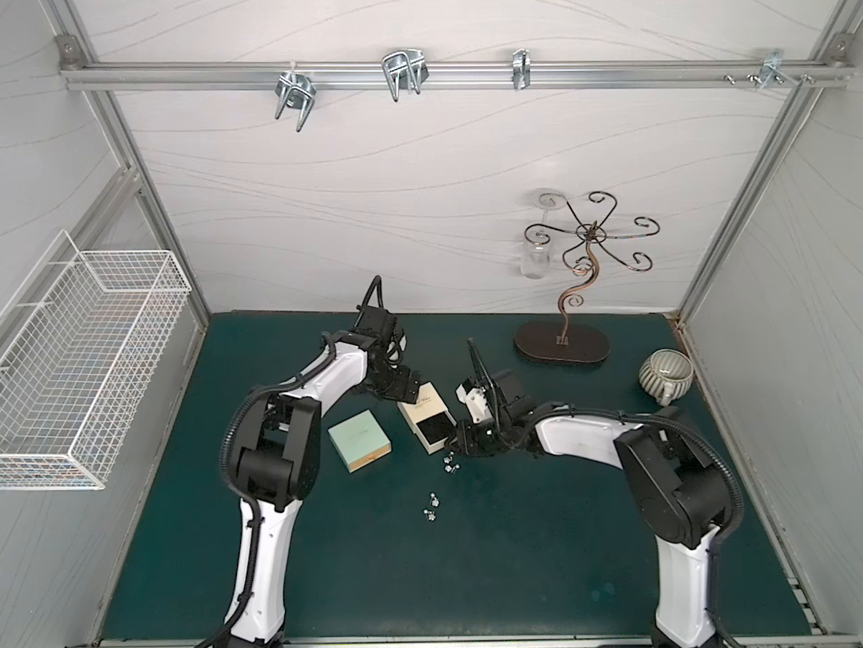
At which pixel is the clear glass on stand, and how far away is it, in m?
(536, 248), 1.054 m
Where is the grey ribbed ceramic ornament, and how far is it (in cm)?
(667, 373), 111.1 cm
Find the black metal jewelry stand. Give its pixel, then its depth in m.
(561, 342), 1.169 m
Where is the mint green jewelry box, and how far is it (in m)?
(361, 439), 0.977 m
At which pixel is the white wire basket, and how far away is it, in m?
(105, 326), 0.772 m
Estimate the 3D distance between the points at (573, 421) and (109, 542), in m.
0.813
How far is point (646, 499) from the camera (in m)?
0.553
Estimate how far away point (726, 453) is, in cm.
101.6
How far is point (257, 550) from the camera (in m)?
0.618
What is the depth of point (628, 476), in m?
0.563
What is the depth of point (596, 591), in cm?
83.2
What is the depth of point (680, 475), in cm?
56.2
